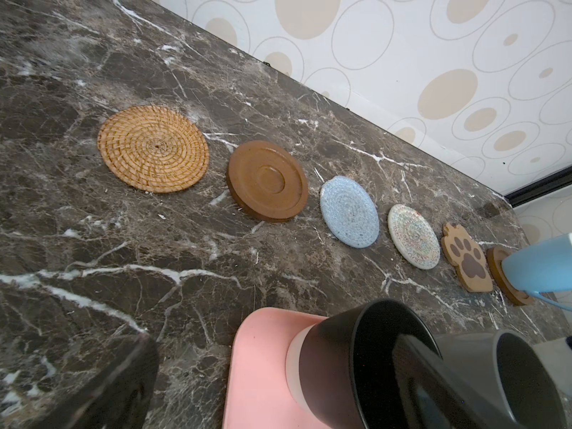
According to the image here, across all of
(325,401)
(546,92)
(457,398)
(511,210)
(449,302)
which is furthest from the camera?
(511,210)

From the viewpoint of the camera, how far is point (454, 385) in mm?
70

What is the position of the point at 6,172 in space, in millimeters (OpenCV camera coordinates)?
(-228, -32, 187)

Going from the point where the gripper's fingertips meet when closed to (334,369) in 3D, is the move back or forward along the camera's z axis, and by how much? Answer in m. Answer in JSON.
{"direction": "forward", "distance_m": 0.060}

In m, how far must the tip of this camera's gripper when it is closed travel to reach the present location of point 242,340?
0.13

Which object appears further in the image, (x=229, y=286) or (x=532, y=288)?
(x=532, y=288)

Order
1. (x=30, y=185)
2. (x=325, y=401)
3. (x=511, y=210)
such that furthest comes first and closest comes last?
(x=511, y=210), (x=30, y=185), (x=325, y=401)

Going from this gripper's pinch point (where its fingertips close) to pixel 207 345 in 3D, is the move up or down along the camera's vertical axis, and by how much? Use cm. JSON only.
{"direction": "down", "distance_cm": 5.4}

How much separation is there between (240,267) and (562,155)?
83.9 cm

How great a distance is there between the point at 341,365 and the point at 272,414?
10.0 centimetres

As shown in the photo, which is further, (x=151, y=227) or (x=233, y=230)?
(x=233, y=230)

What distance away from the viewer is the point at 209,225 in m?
0.25

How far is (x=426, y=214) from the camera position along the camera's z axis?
459mm

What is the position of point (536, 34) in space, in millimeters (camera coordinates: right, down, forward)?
(419, -282, 421)

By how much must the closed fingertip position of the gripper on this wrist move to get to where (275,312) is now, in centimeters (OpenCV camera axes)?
(-0.6, 3.6, 13.5)

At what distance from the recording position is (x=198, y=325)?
0.21 meters

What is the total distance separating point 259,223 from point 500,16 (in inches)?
19.81

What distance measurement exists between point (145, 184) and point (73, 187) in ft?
0.19

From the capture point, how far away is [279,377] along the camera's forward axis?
217mm

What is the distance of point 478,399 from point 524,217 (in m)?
0.90

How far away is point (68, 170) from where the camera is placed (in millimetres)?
210

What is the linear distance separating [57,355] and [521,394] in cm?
36.7

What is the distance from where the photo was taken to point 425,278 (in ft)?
1.24

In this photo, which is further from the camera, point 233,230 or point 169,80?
point 169,80

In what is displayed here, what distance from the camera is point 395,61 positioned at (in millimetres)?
462

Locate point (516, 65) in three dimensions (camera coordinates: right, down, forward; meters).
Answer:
(0.425, -0.256, 0.461)

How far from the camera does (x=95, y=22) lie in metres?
0.29
